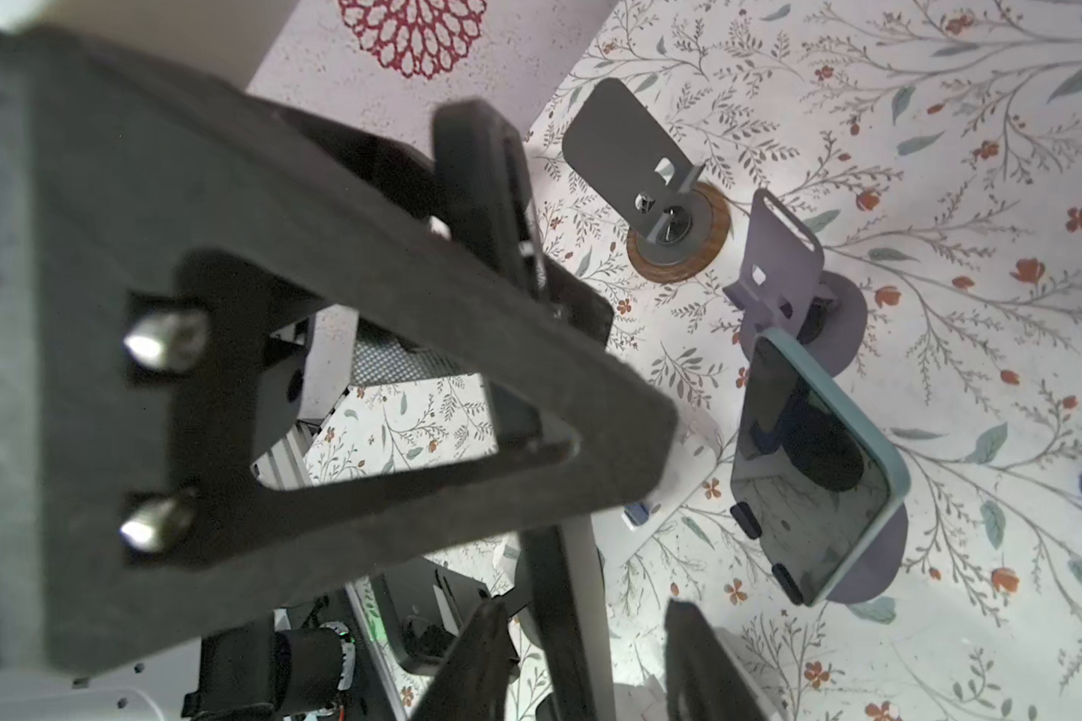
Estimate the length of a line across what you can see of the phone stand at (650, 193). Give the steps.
Physical size ≈ 15.6 cm
Edges: (584, 102), (704, 267)
Apparent size = sqrt((704 - 584)^2 + (267 - 102)^2) = 204 px
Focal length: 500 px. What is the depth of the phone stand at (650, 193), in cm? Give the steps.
Depth = focal length * physical size / apparent size = 500 * 15.6 / 204 = 38.2 cm
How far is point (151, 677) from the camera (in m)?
0.312
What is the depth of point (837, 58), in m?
0.423
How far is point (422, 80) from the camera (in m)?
0.580
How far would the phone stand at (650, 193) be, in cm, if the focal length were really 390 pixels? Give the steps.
Depth = focal length * physical size / apparent size = 390 * 15.6 / 204 = 29.8 cm
